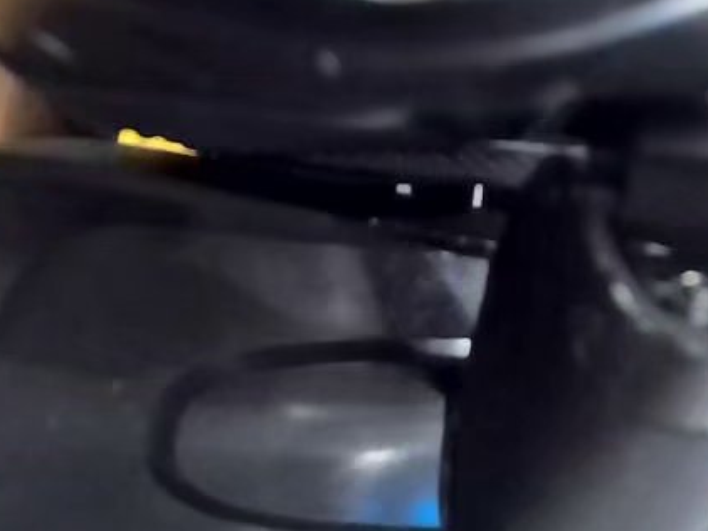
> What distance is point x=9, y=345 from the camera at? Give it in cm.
about 10.2 centimeters
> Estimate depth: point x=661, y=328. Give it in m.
about 0.044 meters
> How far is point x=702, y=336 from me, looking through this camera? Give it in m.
about 0.042 meters
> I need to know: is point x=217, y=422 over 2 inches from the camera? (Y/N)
Y
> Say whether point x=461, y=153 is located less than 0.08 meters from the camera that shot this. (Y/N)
Y
